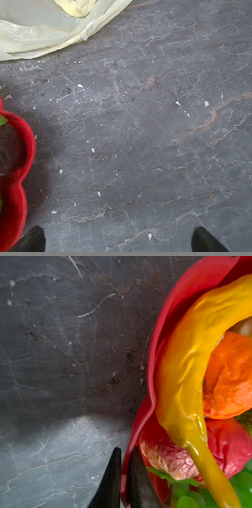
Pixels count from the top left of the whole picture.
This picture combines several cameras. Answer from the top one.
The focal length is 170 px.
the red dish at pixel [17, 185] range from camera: 6.6 inches
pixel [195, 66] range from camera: 12.6 inches
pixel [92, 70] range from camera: 11.8 inches
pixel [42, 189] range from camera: 8.6 inches
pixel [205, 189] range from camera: 9.3 inches
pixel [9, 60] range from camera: 11.6 inches
